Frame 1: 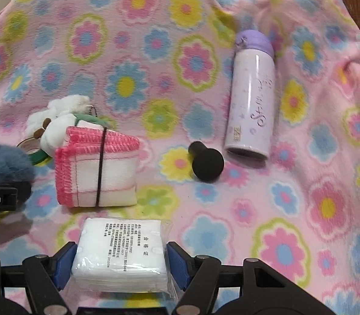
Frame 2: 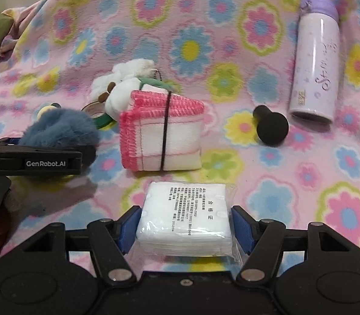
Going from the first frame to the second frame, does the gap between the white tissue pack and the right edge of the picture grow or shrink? shrink
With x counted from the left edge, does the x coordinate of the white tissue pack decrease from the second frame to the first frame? yes
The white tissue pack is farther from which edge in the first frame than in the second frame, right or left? right
